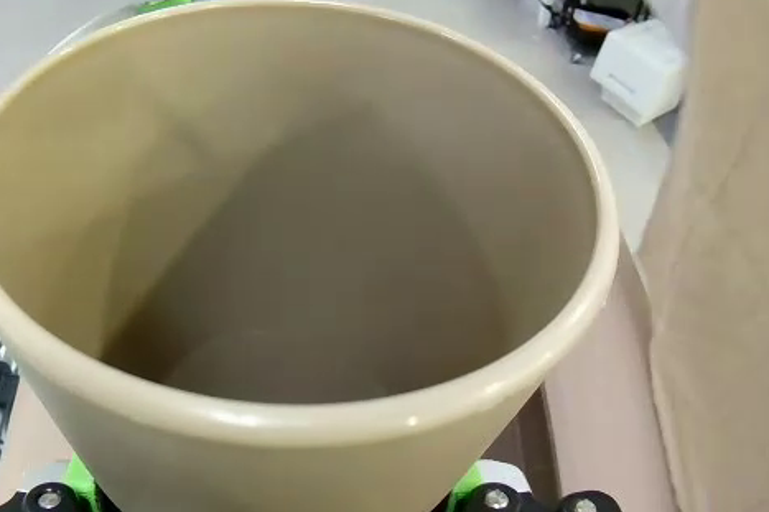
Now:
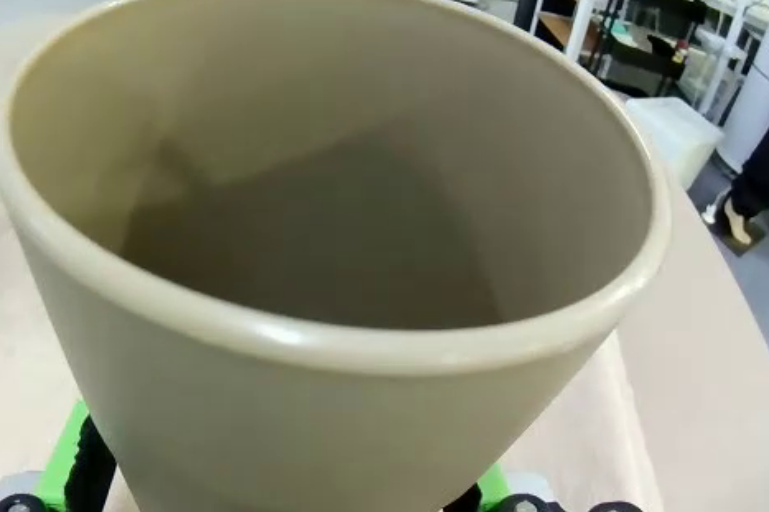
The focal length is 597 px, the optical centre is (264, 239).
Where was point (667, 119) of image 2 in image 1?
[647, 46]
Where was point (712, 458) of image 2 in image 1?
[627, 488]
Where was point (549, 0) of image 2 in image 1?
out of view
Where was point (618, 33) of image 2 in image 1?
out of view
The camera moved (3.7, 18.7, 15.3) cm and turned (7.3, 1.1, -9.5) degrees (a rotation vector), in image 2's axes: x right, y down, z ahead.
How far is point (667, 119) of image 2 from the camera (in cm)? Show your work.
In image 1: (647, 46)
Lens distortion: too large to triangulate
Depth ~ 173.7 cm
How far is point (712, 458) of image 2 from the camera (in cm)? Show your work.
In image 1: (627, 488)
Lens distortion: too large to triangulate
Depth ~ 20.2 cm
